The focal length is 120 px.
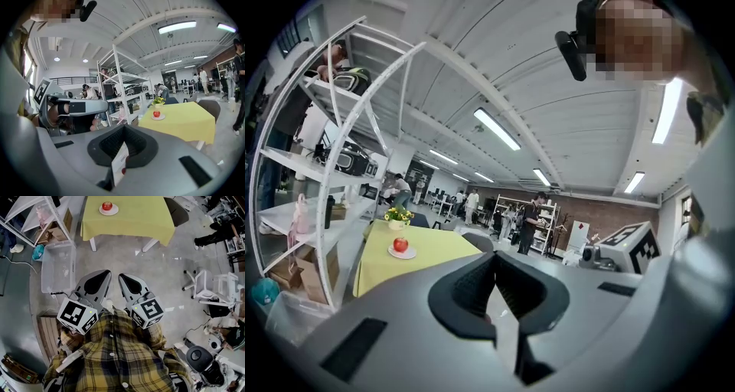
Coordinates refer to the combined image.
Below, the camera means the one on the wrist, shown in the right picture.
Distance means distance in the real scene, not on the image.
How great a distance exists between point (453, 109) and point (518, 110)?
56.20 inches

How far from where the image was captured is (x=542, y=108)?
1.568 metres

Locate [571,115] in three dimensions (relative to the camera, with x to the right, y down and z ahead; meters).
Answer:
(1.295, -1.314, 1.449)

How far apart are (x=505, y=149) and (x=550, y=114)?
178.2cm

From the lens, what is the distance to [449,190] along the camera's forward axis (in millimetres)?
5402

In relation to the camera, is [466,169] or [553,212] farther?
[466,169]

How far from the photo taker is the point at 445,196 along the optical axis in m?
5.112

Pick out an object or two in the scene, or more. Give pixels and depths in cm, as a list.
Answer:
- apple (399, 245): 47.0 cm
- flower pot (398, 218): 71.6 cm

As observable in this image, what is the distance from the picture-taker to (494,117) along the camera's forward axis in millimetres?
2108

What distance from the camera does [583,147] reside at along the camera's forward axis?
6.626 feet

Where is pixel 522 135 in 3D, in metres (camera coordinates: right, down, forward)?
(0.605, -1.210, 2.131)

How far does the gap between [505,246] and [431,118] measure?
4.108 m

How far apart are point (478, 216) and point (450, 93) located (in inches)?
190.89

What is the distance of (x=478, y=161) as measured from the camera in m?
4.613

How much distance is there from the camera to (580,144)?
1.974 m

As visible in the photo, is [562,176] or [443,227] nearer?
[443,227]

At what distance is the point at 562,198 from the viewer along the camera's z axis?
435.9 cm

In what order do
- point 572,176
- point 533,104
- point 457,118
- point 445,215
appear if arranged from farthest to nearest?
point 445,215, point 572,176, point 457,118, point 533,104
